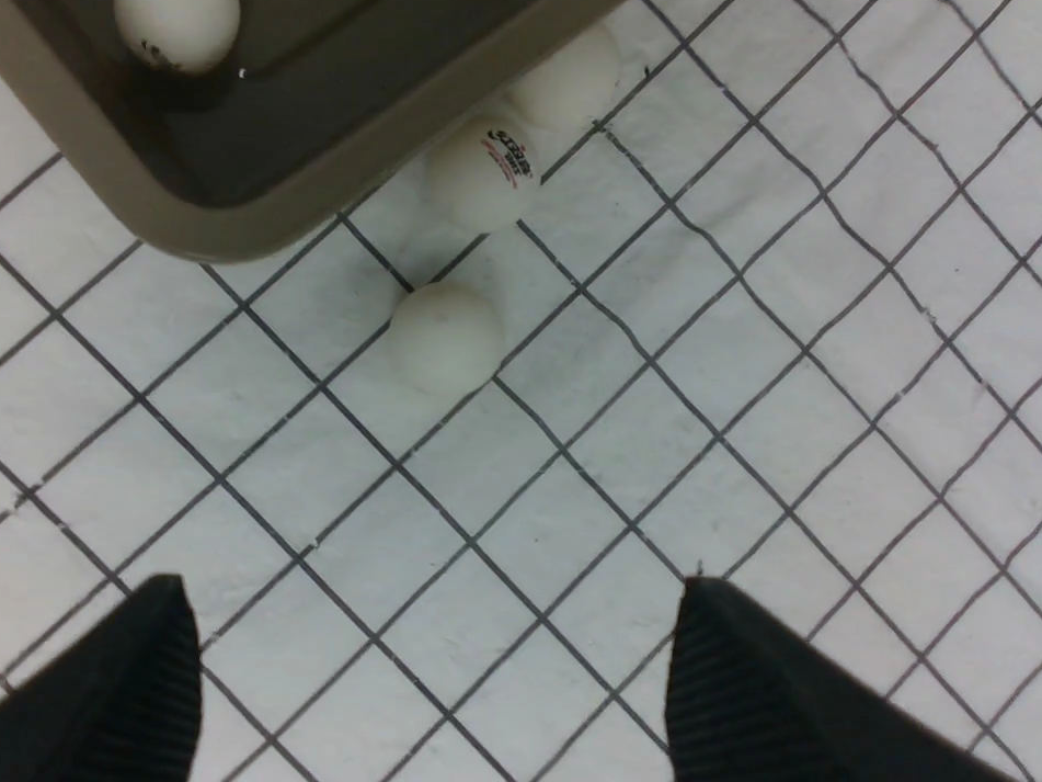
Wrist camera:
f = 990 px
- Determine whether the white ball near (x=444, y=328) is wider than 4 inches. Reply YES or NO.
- NO.
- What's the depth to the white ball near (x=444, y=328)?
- The depth is 32 centimetres.
